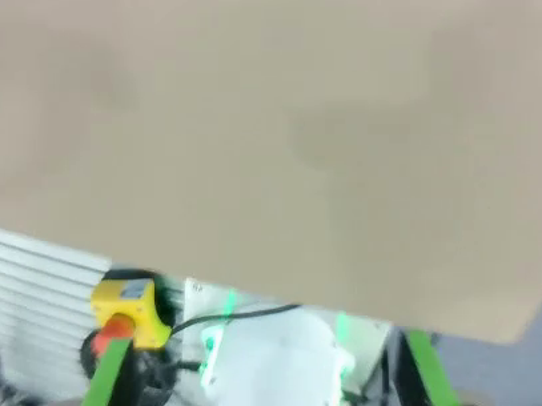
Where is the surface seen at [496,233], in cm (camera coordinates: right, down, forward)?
(15.2, 2.0, 30.4)

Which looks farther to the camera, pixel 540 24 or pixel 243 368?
pixel 243 368

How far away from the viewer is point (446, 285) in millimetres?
334

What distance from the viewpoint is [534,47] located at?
0.236m

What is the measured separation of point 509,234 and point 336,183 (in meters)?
0.126

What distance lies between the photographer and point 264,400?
0.449m

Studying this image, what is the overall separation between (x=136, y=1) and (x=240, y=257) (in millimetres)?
189

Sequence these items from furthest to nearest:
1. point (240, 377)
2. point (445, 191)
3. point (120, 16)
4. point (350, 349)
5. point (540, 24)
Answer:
point (350, 349)
point (240, 377)
point (445, 191)
point (120, 16)
point (540, 24)

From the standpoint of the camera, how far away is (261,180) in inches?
12.22

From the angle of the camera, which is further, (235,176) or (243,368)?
(243,368)

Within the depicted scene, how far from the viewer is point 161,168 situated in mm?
317

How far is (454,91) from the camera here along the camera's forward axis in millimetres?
259

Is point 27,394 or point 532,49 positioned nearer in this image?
point 532,49

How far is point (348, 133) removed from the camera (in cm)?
28.4

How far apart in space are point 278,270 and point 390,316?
0.309 ft

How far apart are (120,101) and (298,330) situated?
32.4 centimetres

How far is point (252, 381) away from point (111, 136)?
11.39 inches

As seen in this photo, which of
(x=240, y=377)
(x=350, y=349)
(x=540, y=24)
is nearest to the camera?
(x=540, y=24)

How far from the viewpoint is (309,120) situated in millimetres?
284

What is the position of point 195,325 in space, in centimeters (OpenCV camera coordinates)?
(-9.0, 14.6, 56.1)

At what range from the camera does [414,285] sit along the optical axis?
1.109 feet

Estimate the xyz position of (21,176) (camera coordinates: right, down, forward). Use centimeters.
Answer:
(-19.2, -2.1, 34.0)

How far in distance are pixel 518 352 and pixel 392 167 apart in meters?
1.620
